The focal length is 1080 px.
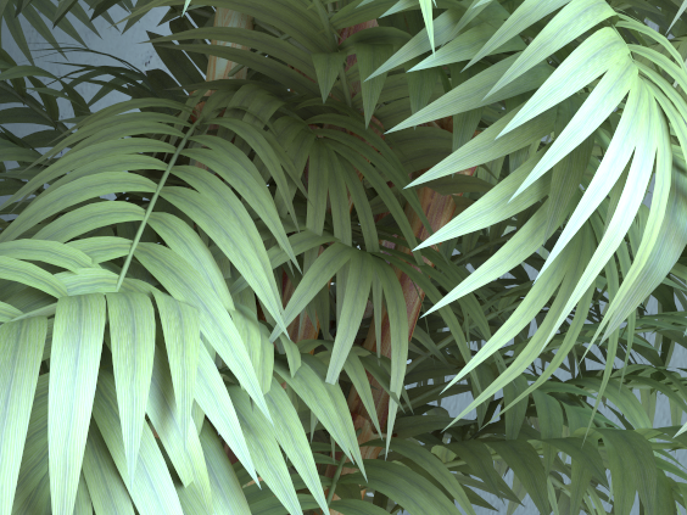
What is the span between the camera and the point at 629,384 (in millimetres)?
677

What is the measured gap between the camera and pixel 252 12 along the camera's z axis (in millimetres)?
536

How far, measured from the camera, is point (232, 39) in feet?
1.80

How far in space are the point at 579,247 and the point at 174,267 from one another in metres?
0.16

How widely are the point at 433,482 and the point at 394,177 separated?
147 mm

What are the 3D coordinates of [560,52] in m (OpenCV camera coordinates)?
(0.11, -0.10, 0.52)

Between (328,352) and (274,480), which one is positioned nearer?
(274,480)

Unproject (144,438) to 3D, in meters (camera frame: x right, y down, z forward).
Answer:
(-0.06, 0.05, 0.34)

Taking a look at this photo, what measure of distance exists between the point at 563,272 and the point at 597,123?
0.26 ft

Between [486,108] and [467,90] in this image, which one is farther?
[486,108]

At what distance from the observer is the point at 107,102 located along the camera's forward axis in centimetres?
213

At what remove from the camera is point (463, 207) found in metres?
0.61

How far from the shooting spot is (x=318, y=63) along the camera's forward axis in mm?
486

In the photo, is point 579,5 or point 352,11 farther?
point 352,11

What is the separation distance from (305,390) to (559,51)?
221 millimetres

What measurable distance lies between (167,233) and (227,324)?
0.05m

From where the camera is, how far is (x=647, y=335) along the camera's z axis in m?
1.58

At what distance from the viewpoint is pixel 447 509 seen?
48 cm

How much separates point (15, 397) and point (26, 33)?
2087mm

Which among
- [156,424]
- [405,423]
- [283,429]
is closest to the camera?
[156,424]

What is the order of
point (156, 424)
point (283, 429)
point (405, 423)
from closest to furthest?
1. point (156, 424)
2. point (283, 429)
3. point (405, 423)

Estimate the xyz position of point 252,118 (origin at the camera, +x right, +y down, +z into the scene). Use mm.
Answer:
(-43, -67, 525)

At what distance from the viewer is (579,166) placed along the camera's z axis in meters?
0.41
